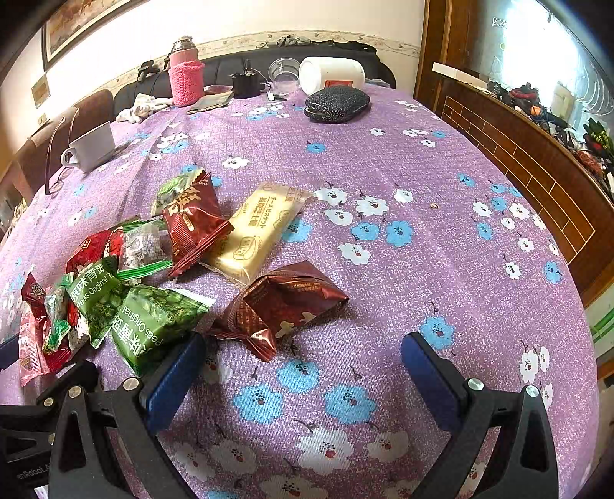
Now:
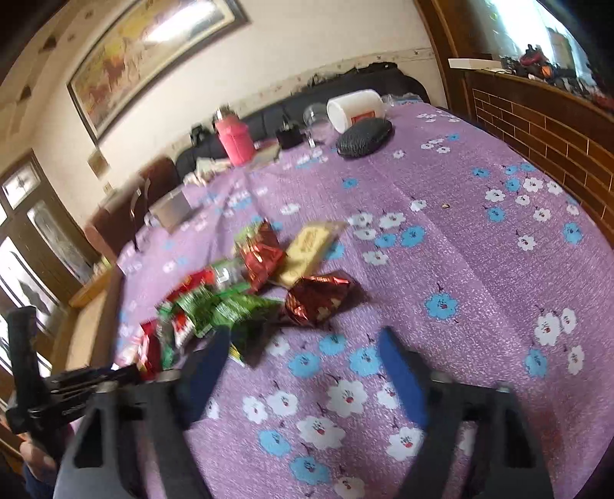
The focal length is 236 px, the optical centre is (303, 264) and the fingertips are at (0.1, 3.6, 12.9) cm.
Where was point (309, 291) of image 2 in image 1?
[273, 299]
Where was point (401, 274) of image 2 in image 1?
[389, 281]
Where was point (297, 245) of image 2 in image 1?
[245, 214]
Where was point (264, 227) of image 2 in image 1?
[200, 180]
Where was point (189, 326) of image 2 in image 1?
[83, 324]
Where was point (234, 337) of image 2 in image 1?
[142, 354]
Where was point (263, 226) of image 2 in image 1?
[199, 179]
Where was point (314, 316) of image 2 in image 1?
[272, 333]
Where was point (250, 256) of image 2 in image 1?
[177, 221]
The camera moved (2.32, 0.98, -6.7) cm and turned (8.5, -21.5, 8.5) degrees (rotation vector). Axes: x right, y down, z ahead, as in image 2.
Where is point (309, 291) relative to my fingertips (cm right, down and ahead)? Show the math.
In image 1: (273, 299)
Lens distortion: small
Corrected for the turn = (273, 299) rotated by (-8.5, 21.5, -8.5) degrees = (372, 335)
Shift in x = 372 - 309 = 63 px
Pixels from centre = 372 - 303 = 69 px
Depth = (focal length * move right - pixels from centre * move ahead) / shift = (236 * 2.32 - 69 * (-6.7)) / 63 = (547.52 - (-462.3)) / 63 = 1009.82 / 63 = 16.0 cm
Right of the camera = (x - centre x) * depth / focal length = (309 - 303) * 16.0 / 236 = 0.4 cm
Down from the camera = (y - centre y) * depth / focal length = (291 - 264) * 16.0 / 236 = 1.8 cm
Offset = (right, down, depth) - fingertips = (0.4, 1.8, 16.0) - (0.1, 3.6, 12.9) = (0.3, -1.8, 3.1) cm
Between the fingers? no
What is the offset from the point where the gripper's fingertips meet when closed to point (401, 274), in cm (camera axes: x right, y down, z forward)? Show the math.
In image 1: (389, 281)
Lens distortion: small
Corrected for the turn = (389, 281) rotated by (-8.5, 21.5, -8.5) degrees = (521, 302)
Shift in x = 521 - 401 = 120 px
Pixels from centre = 521 - 303 = 218 px
Depth = (focal length * move right - pixels from centre * move ahead) / shift = (236 * 2.32 - 218 * (-6.7)) / 120 = (547.52 - (-1460.6)) / 120 = 2008.12 / 120 = 16.7 cm
Right of the camera ≈ 7.5 cm
Down from the camera ≈ 0.7 cm
Offset = (right, down, depth) - fingertips = (7.5, 0.7, 16.7) - (0.1, 3.6, 12.9) = (7.4, -2.9, 3.8) cm
Between the fingers? no
